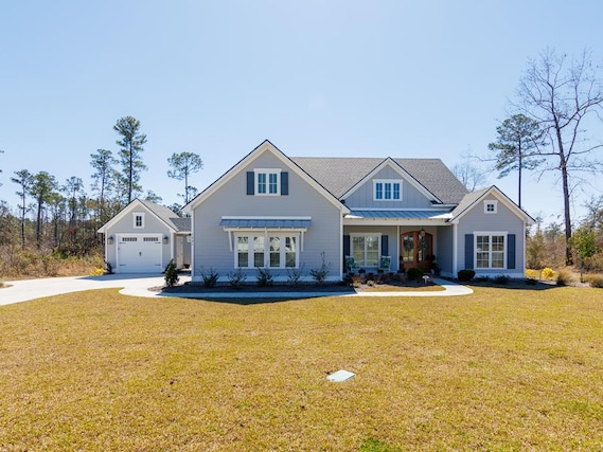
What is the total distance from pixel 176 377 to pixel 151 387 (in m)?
0.41

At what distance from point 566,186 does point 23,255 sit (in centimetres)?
3820

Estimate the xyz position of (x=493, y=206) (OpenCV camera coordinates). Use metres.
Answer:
(10.24, -1.01, 17.20)

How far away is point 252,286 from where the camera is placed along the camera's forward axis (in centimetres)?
1489

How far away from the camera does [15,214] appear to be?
39793 mm

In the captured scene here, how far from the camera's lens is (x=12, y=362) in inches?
226

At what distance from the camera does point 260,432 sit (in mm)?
3532

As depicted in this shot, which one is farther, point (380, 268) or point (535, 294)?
point (380, 268)

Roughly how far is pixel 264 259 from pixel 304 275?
2067 mm

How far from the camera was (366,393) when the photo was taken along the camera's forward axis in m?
4.39

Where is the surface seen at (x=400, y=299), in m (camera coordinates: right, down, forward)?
(3.55, 2.63, 11.71)

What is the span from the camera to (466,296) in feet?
39.2

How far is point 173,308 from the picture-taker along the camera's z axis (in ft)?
34.0

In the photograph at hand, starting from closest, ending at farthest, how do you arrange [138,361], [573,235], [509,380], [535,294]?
[509,380]
[138,361]
[535,294]
[573,235]

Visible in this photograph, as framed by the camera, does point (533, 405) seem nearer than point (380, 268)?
Yes

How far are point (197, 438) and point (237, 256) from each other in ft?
41.3

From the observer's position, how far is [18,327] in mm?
8036

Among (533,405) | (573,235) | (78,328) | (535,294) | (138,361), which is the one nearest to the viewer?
(533,405)

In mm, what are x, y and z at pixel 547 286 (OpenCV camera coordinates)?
(11328, 2785, 14750)

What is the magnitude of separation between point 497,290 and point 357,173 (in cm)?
1103

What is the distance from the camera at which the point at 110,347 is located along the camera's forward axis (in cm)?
647

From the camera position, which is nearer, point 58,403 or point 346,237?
point 58,403

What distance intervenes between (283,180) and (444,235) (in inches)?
386
